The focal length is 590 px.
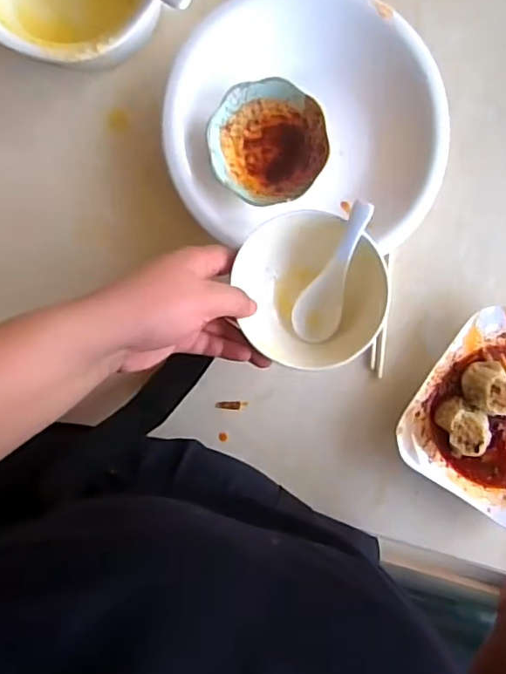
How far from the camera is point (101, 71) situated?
53.2cm

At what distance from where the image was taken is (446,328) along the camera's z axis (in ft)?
1.682

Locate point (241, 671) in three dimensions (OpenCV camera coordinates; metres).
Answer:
(-0.003, 0.109, 0.187)

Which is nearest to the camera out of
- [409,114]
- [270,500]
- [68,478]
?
[68,478]

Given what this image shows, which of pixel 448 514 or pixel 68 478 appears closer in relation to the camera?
pixel 68 478

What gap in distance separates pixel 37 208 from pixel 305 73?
0.251m

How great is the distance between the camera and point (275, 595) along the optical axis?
226 millimetres

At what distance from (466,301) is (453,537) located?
225 mm

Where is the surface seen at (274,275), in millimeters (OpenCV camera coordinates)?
(19, -46, 464)

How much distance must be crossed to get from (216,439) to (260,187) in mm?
224

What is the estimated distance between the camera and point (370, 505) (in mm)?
539

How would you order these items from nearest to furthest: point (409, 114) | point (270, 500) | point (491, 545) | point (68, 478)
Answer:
point (68, 478)
point (270, 500)
point (409, 114)
point (491, 545)

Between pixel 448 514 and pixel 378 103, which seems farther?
pixel 448 514

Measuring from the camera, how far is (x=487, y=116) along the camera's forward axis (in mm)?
505

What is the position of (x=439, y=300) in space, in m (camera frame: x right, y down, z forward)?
(0.168, -0.032, 0.512)

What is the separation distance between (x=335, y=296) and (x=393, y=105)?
6.63 inches

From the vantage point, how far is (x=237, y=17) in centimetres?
48.4

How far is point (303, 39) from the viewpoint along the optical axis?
48.6 centimetres

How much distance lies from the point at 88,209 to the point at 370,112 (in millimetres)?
251

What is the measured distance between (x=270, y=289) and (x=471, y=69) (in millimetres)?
263

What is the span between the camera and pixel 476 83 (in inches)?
19.80

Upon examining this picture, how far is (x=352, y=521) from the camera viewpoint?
539 mm
